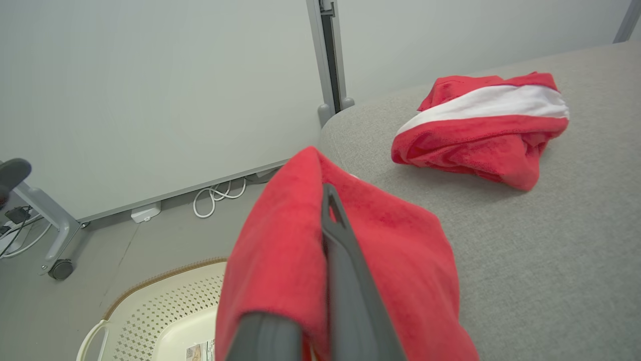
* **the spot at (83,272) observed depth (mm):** 735
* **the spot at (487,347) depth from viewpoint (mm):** 161
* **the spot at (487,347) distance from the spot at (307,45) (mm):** 699
